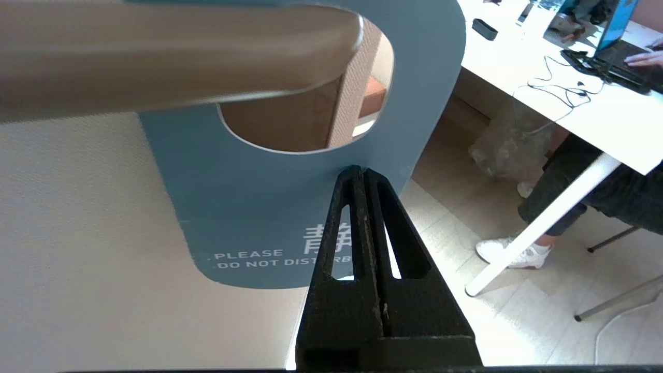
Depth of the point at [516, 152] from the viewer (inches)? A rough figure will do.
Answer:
63
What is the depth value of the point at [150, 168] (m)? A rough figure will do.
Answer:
0.17
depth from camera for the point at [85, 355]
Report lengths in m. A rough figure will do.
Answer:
0.28
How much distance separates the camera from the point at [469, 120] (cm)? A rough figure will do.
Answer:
204
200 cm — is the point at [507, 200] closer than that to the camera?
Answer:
Yes.
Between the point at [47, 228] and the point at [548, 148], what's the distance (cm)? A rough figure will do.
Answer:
179
